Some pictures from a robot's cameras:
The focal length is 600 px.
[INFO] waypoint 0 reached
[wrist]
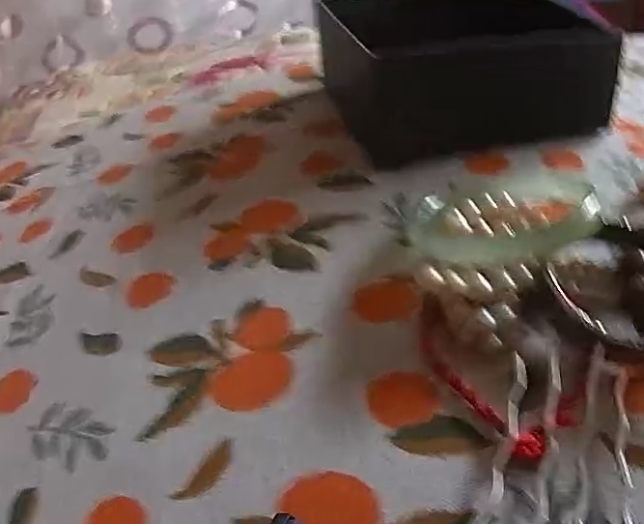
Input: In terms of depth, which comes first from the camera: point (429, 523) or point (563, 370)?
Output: point (429, 523)
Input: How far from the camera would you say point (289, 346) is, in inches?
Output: 7.6 inches
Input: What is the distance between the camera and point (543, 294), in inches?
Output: 6.9 inches
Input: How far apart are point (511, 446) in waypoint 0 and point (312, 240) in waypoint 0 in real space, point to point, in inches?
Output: 4.6 inches
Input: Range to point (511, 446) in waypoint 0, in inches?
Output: 5.8 inches
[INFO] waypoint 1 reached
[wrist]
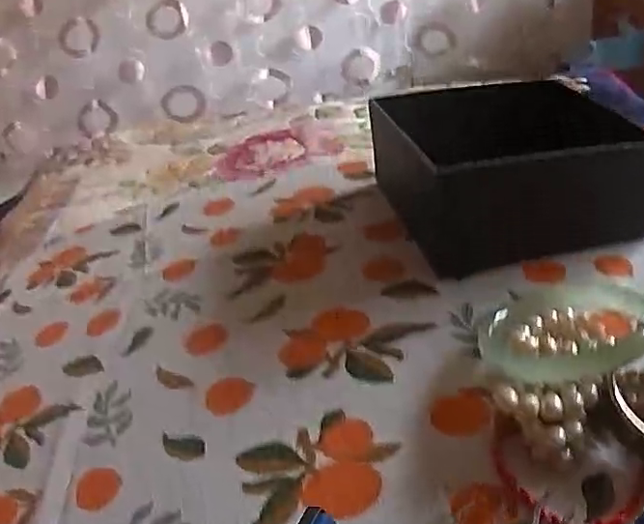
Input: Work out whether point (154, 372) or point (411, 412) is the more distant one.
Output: point (154, 372)
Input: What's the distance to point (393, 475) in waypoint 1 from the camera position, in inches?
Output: 7.4 inches
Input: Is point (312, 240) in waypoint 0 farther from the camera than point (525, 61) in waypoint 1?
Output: no
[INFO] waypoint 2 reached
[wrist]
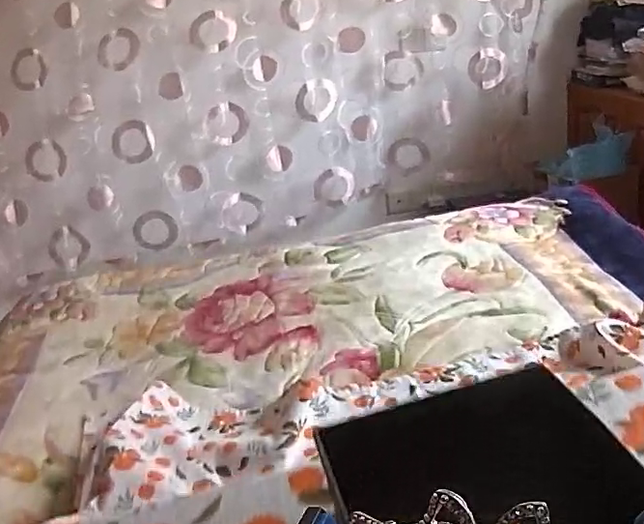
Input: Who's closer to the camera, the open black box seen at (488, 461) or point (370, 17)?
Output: the open black box seen at (488, 461)
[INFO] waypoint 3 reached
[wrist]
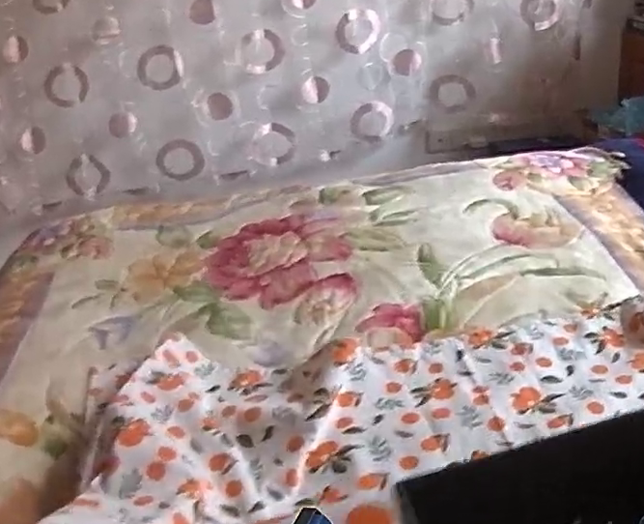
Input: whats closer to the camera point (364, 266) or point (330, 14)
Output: point (364, 266)
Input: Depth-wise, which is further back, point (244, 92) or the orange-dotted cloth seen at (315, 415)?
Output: point (244, 92)
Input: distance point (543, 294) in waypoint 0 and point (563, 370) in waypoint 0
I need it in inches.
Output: 1.0 inches
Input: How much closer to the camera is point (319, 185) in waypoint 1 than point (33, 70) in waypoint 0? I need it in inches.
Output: 60.8 inches
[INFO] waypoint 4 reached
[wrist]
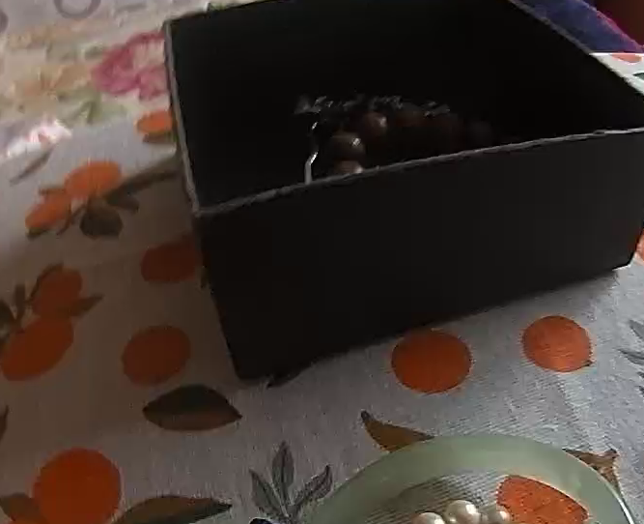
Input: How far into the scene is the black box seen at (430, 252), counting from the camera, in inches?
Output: 5.6 inches
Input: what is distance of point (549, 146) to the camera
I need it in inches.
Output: 5.0 inches
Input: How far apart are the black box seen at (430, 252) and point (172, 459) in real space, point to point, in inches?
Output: 3.2 inches
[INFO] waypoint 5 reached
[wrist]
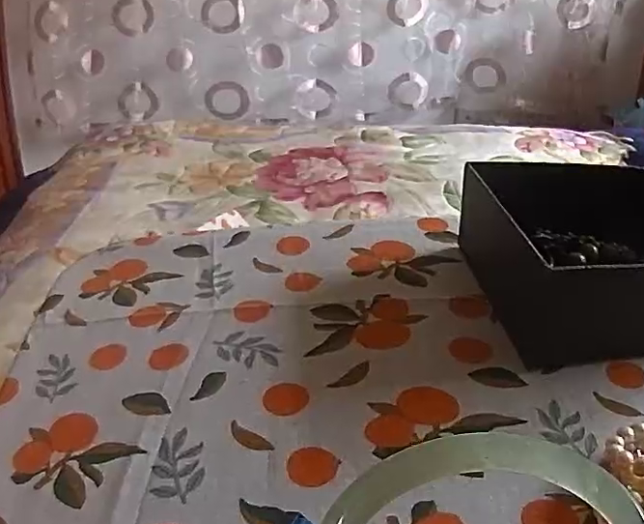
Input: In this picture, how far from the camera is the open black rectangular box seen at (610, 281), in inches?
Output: 9.4 inches
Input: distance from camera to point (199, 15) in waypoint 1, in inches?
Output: 76.8 inches
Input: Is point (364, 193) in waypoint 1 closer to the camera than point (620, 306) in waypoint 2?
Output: yes
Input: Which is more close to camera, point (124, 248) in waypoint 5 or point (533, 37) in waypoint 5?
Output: point (124, 248) in waypoint 5
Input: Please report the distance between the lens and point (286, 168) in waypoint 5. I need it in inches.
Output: 48.6 inches
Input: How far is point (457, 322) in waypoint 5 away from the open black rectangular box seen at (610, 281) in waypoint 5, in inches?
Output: 3.4 inches
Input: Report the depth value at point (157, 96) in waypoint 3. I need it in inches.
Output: 73.1 inches
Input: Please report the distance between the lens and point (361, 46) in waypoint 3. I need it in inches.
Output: 73.6 inches
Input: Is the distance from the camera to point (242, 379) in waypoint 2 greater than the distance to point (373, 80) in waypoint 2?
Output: no
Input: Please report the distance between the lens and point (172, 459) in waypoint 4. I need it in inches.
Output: 5.5 inches
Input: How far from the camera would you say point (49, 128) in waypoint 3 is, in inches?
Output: 72.4 inches
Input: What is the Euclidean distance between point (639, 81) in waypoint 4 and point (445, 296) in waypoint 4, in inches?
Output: 8.2 inches
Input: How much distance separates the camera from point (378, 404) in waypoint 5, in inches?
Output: 9.9 inches
